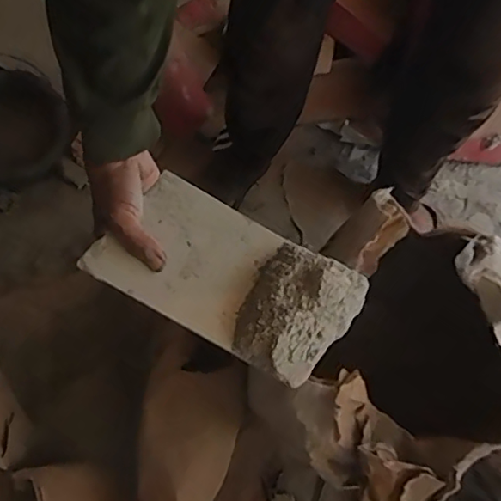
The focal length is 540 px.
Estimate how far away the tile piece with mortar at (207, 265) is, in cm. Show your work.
Edges: (103, 236), (322, 354)
Physical size ≈ 22.8 cm
Size in the image = √((322 - 103)² + (354 - 236)²) = 249 px
Depth = focal length · physical size / size in the image = 540 · 22.8 / 249 = 49.4 cm
